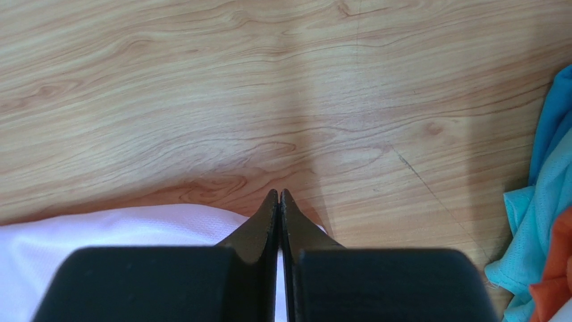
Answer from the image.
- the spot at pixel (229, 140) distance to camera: 6.8 in
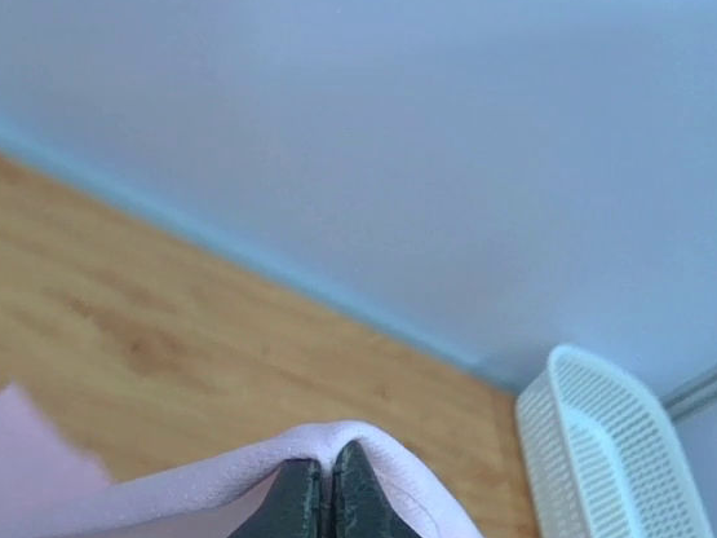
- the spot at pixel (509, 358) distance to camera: 41.6 in
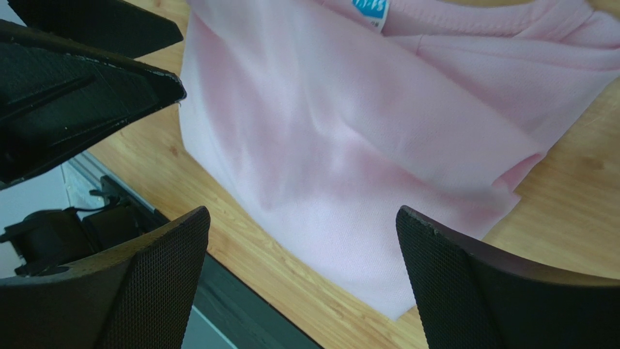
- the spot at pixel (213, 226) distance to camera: 14.7 in
